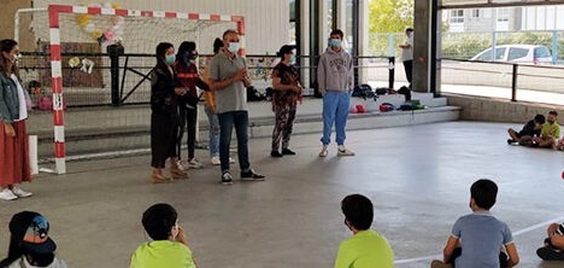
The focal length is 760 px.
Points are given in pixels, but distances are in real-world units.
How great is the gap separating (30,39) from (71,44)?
2.50 ft

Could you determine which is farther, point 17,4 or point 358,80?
point 358,80

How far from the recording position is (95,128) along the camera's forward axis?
1262 cm

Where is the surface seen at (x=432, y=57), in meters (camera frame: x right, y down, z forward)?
(3.76, -1.91, 18.96)

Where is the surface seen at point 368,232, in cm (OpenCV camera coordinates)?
(48, 55, 424)

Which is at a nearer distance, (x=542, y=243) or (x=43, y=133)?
(x=542, y=243)

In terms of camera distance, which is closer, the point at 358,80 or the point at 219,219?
the point at 219,219

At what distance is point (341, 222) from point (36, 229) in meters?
3.66

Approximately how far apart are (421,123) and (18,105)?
1097 cm

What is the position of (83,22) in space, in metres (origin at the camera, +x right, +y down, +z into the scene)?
(-3.81, -2.14, 14.76)

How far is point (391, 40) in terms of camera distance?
106 ft

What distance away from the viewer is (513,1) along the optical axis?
17392 mm

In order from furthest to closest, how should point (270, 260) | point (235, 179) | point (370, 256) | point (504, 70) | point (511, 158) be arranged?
1. point (504, 70)
2. point (511, 158)
3. point (235, 179)
4. point (270, 260)
5. point (370, 256)

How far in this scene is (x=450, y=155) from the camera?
11672 mm

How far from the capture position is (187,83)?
31.3 feet

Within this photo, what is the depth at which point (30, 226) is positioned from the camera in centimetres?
371

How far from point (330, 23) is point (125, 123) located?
8644 mm

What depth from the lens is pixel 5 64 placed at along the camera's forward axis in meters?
7.64

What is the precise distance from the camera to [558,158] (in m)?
11.1

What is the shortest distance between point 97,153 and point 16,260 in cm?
745

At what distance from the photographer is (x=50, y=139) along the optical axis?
11.5 metres

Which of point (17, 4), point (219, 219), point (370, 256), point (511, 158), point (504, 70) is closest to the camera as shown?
point (370, 256)

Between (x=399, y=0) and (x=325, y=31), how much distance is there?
23674 millimetres
